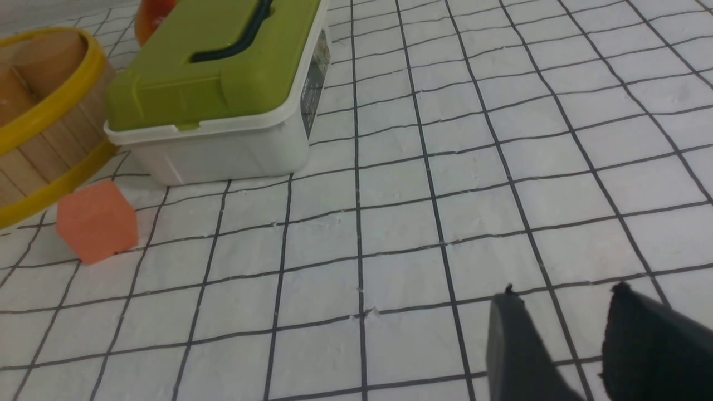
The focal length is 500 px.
- Does this frame include the basket?
- yep
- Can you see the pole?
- nope
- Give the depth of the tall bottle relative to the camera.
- no tall bottle visible
